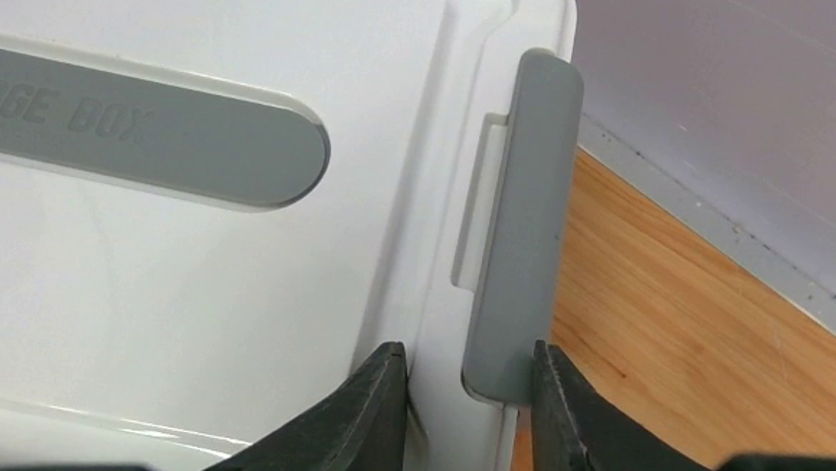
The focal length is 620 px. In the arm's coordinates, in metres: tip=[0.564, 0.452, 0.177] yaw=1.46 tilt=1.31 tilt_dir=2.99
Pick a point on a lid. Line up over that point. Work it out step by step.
Lid: at (180, 126)
Going straight down, the gripper lands at: (439, 362)
Offset right in the image ≈ -0.074 m
Offset up in the image ≈ 0.067 m
Image right, in the arm's axes = (cos(yaw), sin(yaw)) = (cos(1.46), sin(1.46)) = (0.111, 0.994)
Image up, in the arm's axes = (-sin(yaw), cos(yaw)) = (-0.994, 0.111)
Move = offset right * image right + offset up * image up = -0.074 * (0.111, 0.994) + 0.067 * (-0.994, 0.111) = (-0.075, -0.066) m
Target = tip + move = (0.564, 0.452) + (-0.075, -0.066) = (0.489, 0.386) m
Length of the move = sqrt((-0.075)^2 + (-0.066)^2) = 0.100 m
Already lined up (within 0.02 m)? 0.100 >= 0.02, so no
